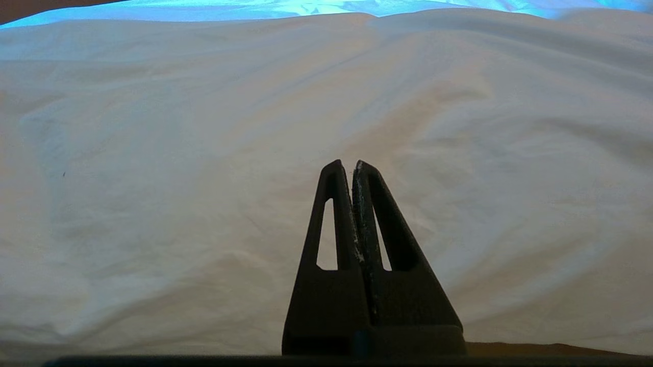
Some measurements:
Q: How far does the spot at 456,147 lie from the point of view of this shot?
A: 0.31 metres
Q: Distance of the spot at 60,61 relative to the spot at 388,78?
A: 0.41 metres
Q: For this image, determine the depth of the spot at 100,177.
A: 0.31 metres
Q: I'd like the distance from the camera to the spot at 69,92.
A: 0.38 metres
Q: how far is it the spot at 630,109 to the spot at 100,177
A: 0.50 metres
Q: Can you tell me whether the spot at 630,109 or the spot at 392,51 is closer to the camera?
A: the spot at 630,109
Q: how about the spot at 388,78, is it farther than 0.26 metres from the camera
A: yes
